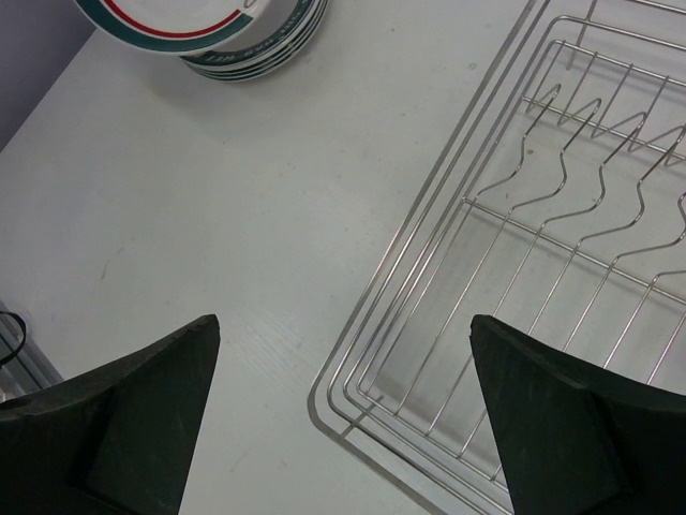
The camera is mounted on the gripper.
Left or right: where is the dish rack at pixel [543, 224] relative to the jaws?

right

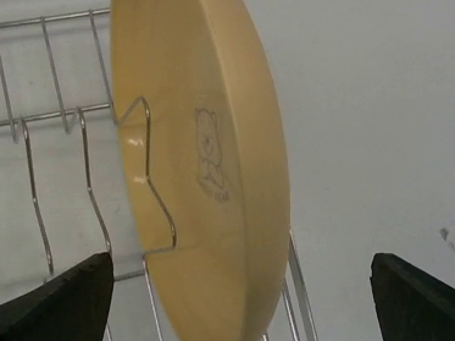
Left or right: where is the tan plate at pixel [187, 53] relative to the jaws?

left

